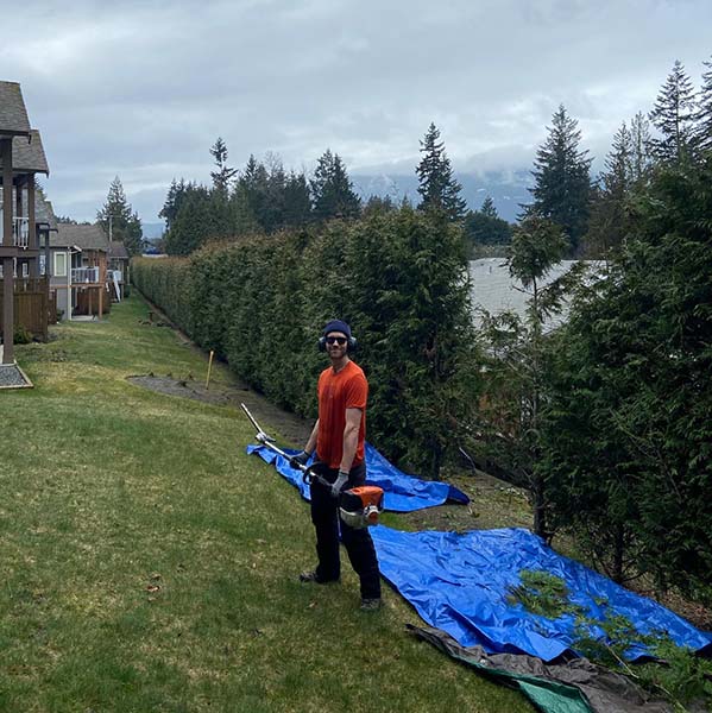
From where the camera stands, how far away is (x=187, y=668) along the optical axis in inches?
177

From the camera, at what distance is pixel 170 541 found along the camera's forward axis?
260 inches

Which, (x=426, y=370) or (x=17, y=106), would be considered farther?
(x=17, y=106)

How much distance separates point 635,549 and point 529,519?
346 centimetres

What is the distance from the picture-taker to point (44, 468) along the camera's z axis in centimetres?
819

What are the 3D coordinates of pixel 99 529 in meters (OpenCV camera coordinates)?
(-2.34, 1.58, 6.56)

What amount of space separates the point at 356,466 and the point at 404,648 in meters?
1.38

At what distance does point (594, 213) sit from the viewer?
1508 inches

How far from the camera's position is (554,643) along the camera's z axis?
5.39 metres

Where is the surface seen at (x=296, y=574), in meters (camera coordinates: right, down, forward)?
(-0.53, 1.94, 6.37)

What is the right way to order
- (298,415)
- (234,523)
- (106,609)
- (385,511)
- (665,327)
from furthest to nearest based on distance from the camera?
(298,415) → (385,511) → (234,523) → (665,327) → (106,609)

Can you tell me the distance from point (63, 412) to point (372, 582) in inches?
296

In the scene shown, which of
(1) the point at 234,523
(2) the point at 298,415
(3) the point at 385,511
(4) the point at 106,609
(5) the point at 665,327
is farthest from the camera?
(2) the point at 298,415

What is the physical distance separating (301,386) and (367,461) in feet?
16.4

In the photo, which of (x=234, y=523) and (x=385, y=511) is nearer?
(x=234, y=523)

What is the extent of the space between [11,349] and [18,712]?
14527 mm

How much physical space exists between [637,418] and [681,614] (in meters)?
2.21

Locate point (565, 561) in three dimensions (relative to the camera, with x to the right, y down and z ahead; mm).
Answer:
(2100, 2058, 7204)

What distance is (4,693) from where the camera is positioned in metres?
3.86

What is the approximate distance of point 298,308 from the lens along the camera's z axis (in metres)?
16.3

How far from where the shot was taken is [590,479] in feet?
22.7

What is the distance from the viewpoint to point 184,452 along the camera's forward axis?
10.2 metres

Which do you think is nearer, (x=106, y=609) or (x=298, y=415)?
(x=106, y=609)
